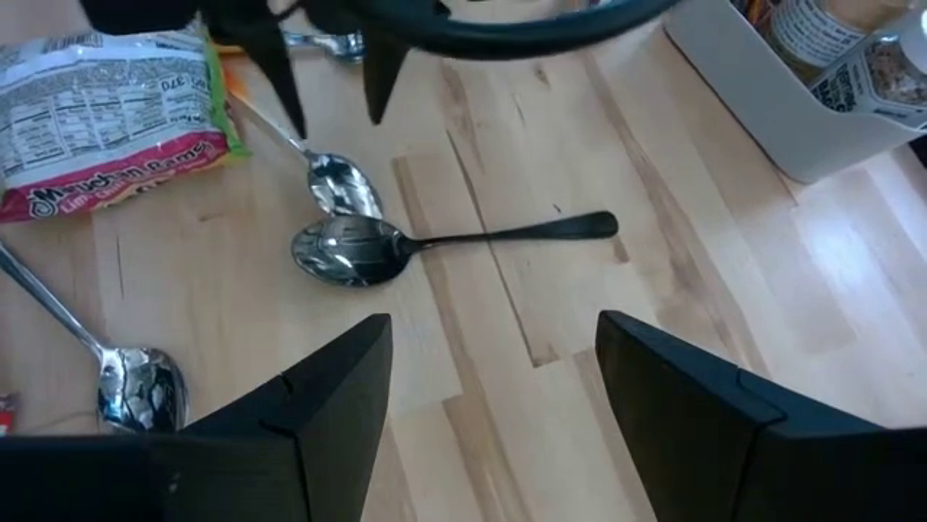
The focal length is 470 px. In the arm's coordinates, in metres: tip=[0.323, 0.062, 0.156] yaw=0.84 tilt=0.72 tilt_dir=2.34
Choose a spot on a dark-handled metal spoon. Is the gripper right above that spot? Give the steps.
Dark-handled metal spoon: at (352, 248)
Going straight down, the gripper lands at: (460, 395)
Gap right in the image ≈ -0.062 m
Gap up in the image ≈ 0.076 m
Image right, in the arm's axes = (cos(yaw), sin(yaw)) = (cos(0.84), sin(0.84)) = (0.667, 0.745)
Image up, in the arm's axes = (-sin(yaw), cos(yaw)) = (-0.745, 0.667)
Move = gap right * image right + gap up * image up = -0.062 * (0.667, 0.745) + 0.076 * (-0.745, 0.667) = (-0.098, 0.005) m
Goal = tip + move = (0.323, 0.062) + (-0.098, 0.005) = (0.225, 0.067) m
Distance to move = sqrt((-0.098)^2 + 0.005^2) = 0.098 m
Lined up (within 0.02 m)? 0.098 >= 0.02, so no
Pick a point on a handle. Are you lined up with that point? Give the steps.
Handle: at (36, 289)
Going straight down, the gripper lands at: (460, 395)
Gap right in the image ≈ -0.232 m
Gap up in the image ≈ 0.051 m
Image right, in the arm's axes = (cos(yaw), sin(yaw)) = (cos(0.84), sin(0.84)) = (0.667, 0.745)
Image up, in the arm's axes = (-sin(yaw), cos(yaw)) = (-0.745, 0.667)
Move = gap right * image right + gap up * image up = -0.232 * (0.667, 0.745) + 0.051 * (-0.745, 0.667) = (-0.193, -0.139) m
Goal = tip + move = (0.323, 0.062) + (-0.193, -0.139) = (0.130, -0.077) m
Distance to move = sqrt((-0.193)^2 + (-0.139)^2) = 0.238 m
Lined up (within 0.02 m)? 0.238 >= 0.02, so no
